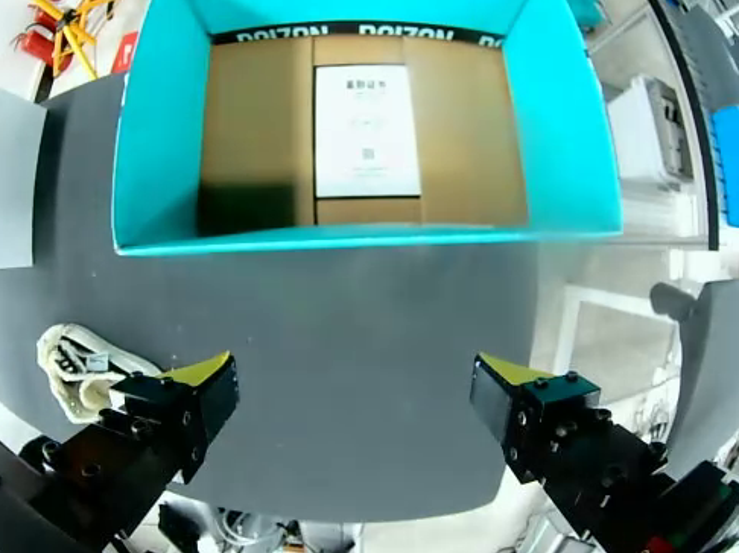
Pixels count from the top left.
**Question:** Which has the larger depth value, pixel (513, 287) or the box wall located at (160, 116)?
(A) pixel (513, 287)
(B) the box wall located at (160, 116)
**Answer:** A

**Question:** How far is pixel (484, 442) located from the box wall located at (160, 116)?
(A) 12.9 inches
(B) 21.3 inches
(C) 58.4 inches
(D) 35.3 inches
**Answer:** B

**Question:** Which is closest to the camera between pixel (324, 97) and pixel (280, 488)?
(A) pixel (280, 488)
(B) pixel (324, 97)
**Answer:** B

**Question:** Calculate the distance from pixel (280, 488) to pixel (324, 97).
(A) 20.4 inches
(B) 81.4 inches
(C) 32.4 inches
(D) 51.3 inches
**Answer:** A

**Question:** Pixel (388, 167) is how far from the camera?
(A) 21.3 inches
(B) 13.3 inches
**Answer:** B

**Question:** Give me the range from the camera to pixel (484, 442).
(A) 63.1 inches
(B) 15.1 inches
(C) 30.8 inches
(D) 7.4 inches
**Answer:** B

**Question:** Please tell me the depth of pixel (221, 410) as seen from the camera.
(A) 3.6 inches
(B) 2.6 inches
**Answer:** A

